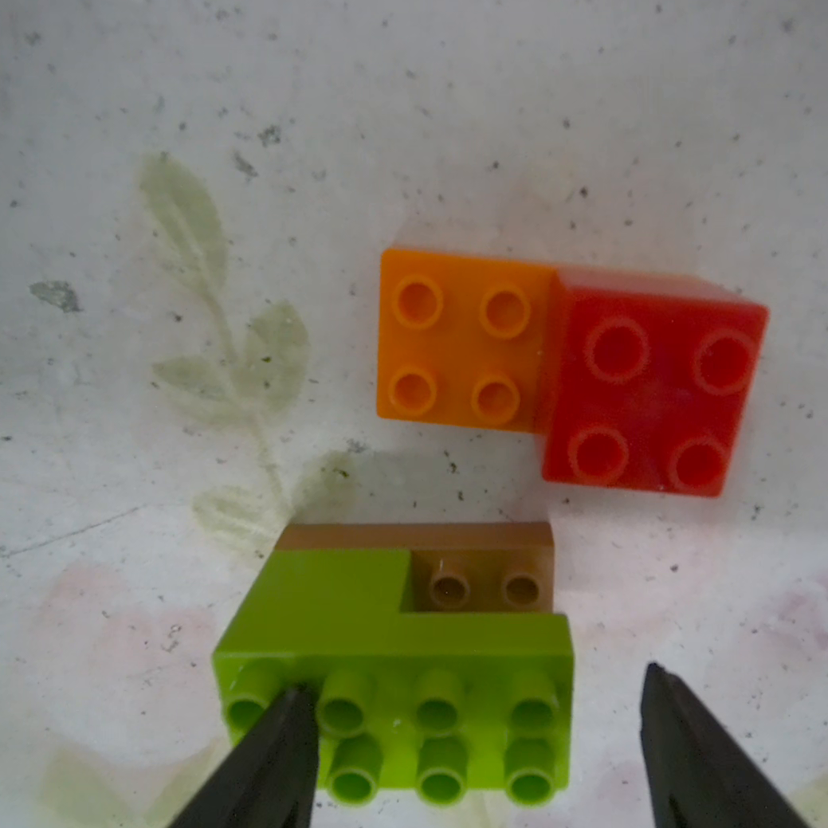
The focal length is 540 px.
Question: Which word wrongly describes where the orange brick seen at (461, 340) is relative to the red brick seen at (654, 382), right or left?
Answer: Right.

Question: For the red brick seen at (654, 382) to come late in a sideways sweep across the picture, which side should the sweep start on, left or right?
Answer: Left.

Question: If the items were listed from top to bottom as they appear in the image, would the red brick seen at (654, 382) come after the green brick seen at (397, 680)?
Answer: No.

